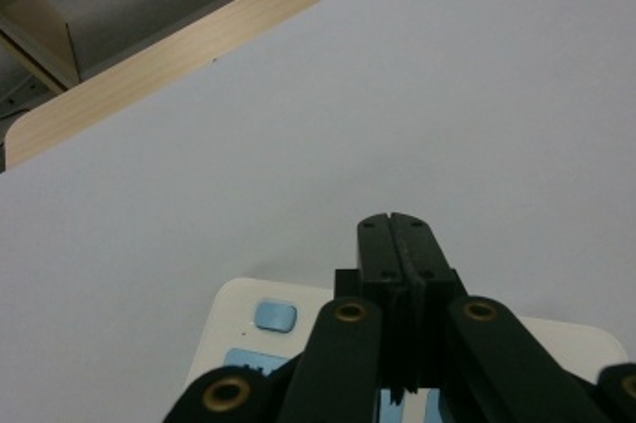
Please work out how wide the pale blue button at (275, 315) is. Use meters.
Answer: 0.012 meters
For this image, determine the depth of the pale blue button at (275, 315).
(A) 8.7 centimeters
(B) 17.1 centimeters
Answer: B
